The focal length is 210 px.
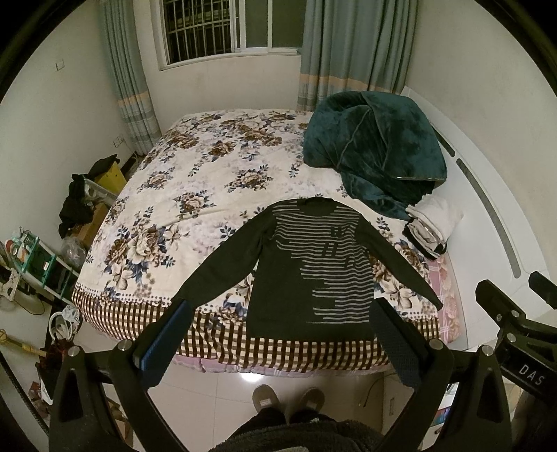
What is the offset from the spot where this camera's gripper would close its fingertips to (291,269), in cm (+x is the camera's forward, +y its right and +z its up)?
(65.3, 3.7, -9.6)

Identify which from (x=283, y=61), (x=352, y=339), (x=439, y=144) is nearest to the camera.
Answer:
(x=352, y=339)

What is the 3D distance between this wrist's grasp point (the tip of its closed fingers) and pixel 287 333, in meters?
0.586

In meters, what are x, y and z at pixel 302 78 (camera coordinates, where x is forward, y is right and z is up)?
(1.420, 0.177, 1.290)

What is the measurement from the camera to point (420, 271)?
0.790 meters

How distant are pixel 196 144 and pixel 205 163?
26.1 cm

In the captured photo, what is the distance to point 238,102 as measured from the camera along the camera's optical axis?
167.8 cm

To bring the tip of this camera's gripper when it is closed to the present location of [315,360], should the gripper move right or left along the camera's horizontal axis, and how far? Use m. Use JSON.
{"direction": "right", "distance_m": 0.109}

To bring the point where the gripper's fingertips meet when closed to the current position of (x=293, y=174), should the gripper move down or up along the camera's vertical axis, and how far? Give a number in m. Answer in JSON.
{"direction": "up", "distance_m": 0.358}

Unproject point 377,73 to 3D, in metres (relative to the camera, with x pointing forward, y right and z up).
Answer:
(1.253, 0.800, 1.336)

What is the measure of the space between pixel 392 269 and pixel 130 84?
8.334 ft

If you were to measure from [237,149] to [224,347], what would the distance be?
1.088 metres

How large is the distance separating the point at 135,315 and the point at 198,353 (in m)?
0.293

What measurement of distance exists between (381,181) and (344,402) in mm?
1188

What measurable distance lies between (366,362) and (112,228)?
1.302m

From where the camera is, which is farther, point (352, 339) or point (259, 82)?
point (259, 82)

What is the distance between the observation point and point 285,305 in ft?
2.293

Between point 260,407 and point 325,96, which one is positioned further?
point 325,96

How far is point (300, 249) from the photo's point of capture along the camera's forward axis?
0.840 m

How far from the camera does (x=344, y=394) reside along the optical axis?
2.805 feet

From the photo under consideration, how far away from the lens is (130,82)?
49.34 inches

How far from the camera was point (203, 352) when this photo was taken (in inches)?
23.48

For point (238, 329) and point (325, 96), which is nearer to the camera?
point (238, 329)

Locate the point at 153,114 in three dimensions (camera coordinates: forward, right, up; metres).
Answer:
(1.683, -1.343, 1.264)

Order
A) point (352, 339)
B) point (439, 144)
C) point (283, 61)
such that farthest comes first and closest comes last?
point (283, 61) → point (439, 144) → point (352, 339)

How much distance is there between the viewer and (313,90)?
1.496 m

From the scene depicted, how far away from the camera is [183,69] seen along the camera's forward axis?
53.87 inches
